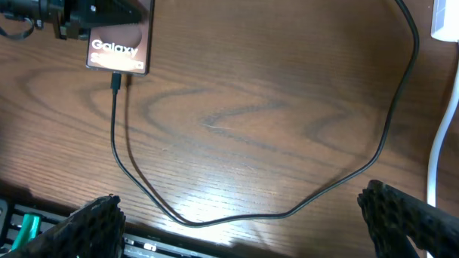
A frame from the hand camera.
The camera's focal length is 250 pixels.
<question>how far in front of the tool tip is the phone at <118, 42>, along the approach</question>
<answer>About 28.8 cm.</answer>
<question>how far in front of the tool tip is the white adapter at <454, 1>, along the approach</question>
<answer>About 26.5 cm.</answer>
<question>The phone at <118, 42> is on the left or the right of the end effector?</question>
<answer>Left.</answer>
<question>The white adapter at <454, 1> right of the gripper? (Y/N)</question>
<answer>Y.</answer>
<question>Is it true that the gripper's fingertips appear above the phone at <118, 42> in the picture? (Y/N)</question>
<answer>N.</answer>
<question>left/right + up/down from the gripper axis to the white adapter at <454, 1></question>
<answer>Right: 27.3 cm, up: 8.1 cm.</answer>
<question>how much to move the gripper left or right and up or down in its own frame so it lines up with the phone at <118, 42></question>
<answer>Left: 16.2 cm, up: 2.9 cm.</answer>
